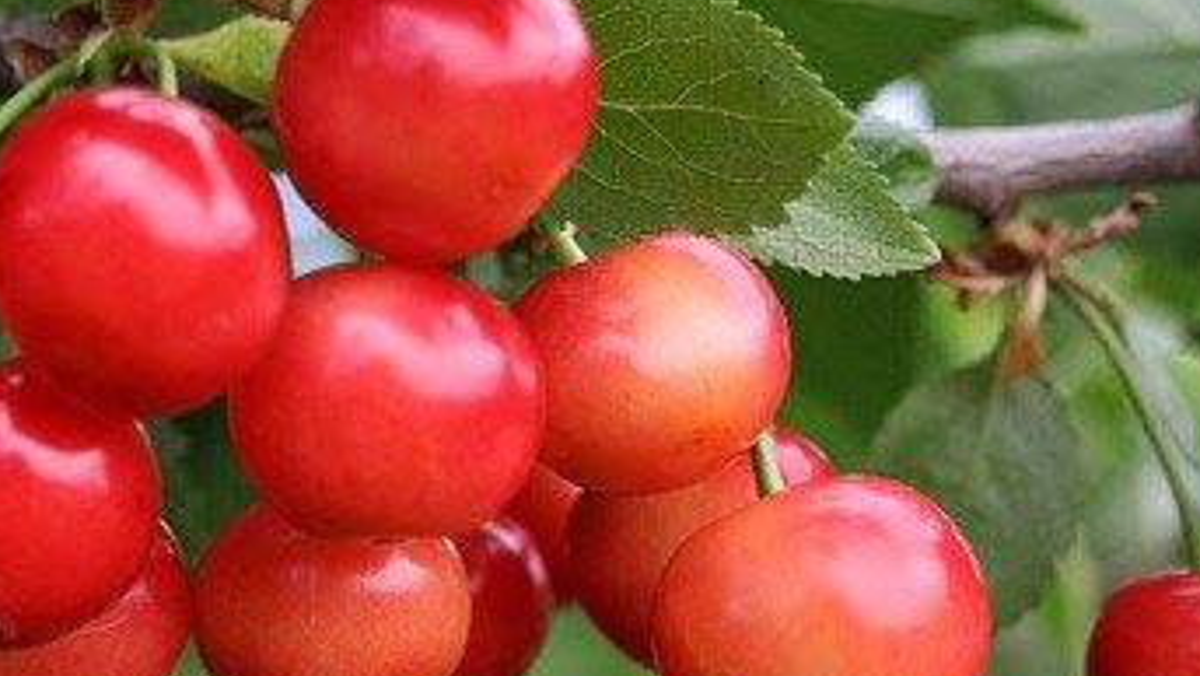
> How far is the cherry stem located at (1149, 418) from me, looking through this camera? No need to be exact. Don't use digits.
two hundred seventy-two millimetres
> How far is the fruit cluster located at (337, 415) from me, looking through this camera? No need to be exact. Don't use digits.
two hundred eleven millimetres
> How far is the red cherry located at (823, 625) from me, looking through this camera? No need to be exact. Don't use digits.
two hundred twenty-two millimetres
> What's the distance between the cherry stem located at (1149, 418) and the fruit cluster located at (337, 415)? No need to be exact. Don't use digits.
eighty-six millimetres
